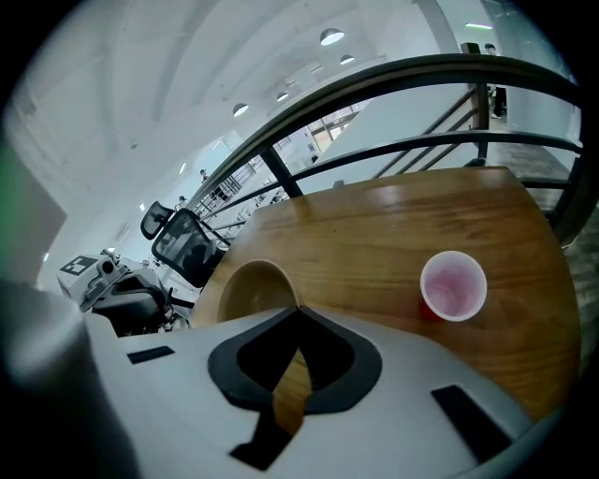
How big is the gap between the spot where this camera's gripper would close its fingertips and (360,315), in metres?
0.150

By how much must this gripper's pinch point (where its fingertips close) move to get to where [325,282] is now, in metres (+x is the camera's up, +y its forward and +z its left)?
(-0.029, 0.156, -0.061)

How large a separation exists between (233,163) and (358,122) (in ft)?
5.212

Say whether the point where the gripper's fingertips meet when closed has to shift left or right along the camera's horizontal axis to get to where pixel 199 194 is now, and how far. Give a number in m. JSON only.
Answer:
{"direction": "left", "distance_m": 0.718}

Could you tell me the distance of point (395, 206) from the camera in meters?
0.281

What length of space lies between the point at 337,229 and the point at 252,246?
0.308 m

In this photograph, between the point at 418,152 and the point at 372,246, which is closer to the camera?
the point at 372,246

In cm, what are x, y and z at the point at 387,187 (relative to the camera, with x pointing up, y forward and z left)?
(13.8, 33.0, -24.0)

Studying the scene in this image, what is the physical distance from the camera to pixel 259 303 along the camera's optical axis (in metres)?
0.158

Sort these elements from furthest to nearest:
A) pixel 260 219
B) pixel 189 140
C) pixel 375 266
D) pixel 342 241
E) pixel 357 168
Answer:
pixel 189 140
pixel 357 168
pixel 260 219
pixel 342 241
pixel 375 266

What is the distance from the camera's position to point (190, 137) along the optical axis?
321.1 centimetres

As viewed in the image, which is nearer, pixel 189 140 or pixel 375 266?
pixel 375 266

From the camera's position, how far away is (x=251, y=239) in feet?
1.756

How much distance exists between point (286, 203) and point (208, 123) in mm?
5354

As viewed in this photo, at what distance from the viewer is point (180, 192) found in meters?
4.107

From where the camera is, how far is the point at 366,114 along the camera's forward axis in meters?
1.193

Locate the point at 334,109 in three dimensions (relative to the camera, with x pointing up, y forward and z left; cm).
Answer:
(36.4, 31.1, -10.6)

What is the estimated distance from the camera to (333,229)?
33.9 centimetres

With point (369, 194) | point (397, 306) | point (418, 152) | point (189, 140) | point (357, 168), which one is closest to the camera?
point (397, 306)

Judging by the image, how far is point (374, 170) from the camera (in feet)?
5.530

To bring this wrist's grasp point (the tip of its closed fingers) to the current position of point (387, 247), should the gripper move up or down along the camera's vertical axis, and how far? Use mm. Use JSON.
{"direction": "up", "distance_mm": 38}

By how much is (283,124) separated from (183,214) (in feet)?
3.167

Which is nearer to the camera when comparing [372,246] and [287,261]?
[372,246]

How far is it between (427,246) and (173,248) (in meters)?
1.420

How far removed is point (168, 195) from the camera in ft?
12.658

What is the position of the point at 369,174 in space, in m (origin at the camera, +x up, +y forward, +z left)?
(0.910, 1.767, -1.012)

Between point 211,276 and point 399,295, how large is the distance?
609mm
